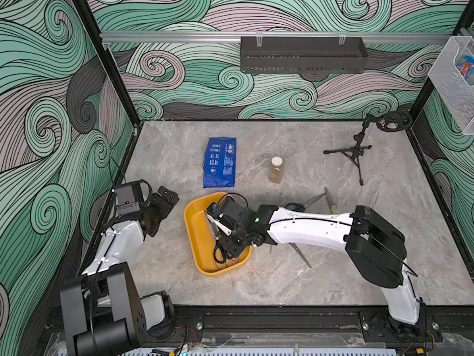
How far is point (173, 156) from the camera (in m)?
1.122
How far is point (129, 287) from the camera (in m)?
0.432
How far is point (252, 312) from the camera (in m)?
0.775
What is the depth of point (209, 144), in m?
1.119
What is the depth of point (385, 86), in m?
1.160
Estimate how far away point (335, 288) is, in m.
0.813
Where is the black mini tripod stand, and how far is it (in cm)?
(388, 121), 88.2 cm
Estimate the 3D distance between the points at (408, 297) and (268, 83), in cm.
83.0
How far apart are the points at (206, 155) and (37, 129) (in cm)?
50.6
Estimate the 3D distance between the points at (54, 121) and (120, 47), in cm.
37.0
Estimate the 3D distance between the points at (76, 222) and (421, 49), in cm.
128.1
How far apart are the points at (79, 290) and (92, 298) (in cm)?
4.3
